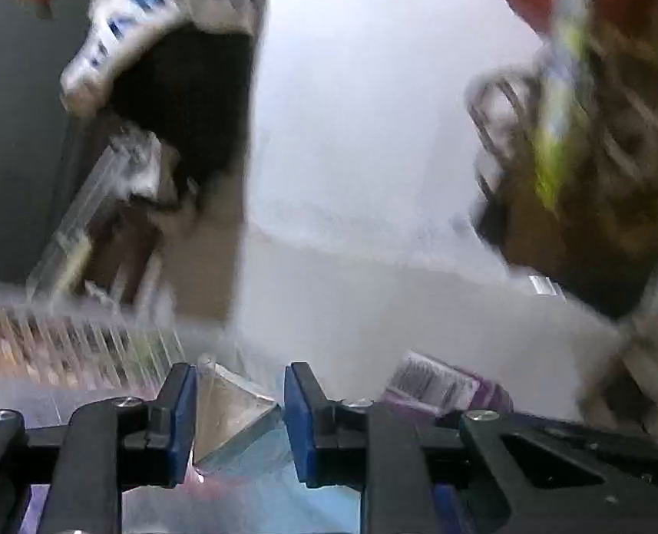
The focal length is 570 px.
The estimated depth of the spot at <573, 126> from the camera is 57 cm.
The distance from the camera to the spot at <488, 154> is 70 cm.
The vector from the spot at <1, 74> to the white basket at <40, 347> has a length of 237 cm.
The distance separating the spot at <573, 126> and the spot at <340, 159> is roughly 68 cm.
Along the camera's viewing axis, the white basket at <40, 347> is 41 cm out.
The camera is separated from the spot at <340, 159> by 120 cm.
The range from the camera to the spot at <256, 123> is 143 cm.
